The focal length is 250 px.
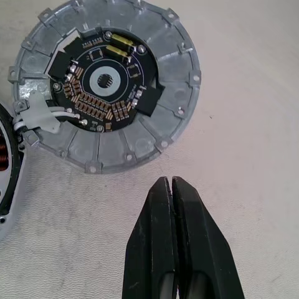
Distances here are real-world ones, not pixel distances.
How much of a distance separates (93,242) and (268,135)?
0.189 metres

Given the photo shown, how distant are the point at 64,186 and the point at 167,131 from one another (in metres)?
0.071

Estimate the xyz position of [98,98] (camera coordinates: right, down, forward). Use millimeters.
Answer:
(-25, -25, 118)

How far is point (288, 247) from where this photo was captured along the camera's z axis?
19.4 centimetres

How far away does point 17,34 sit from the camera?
165 mm

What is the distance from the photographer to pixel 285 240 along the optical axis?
19.6 cm

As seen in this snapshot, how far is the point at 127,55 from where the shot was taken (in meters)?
0.119

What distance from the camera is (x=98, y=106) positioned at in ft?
0.379

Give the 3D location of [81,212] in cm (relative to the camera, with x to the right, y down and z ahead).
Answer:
(-3.9, 3.6, 13.9)

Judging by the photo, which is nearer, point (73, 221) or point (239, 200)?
point (73, 221)

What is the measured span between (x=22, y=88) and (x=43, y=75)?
12mm

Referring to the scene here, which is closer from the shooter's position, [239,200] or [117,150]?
[117,150]

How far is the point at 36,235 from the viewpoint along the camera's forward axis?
12.6cm

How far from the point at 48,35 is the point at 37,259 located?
11.3cm

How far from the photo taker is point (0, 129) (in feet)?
0.366

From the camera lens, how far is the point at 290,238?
0.653 ft

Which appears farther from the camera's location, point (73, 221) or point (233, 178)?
point (233, 178)
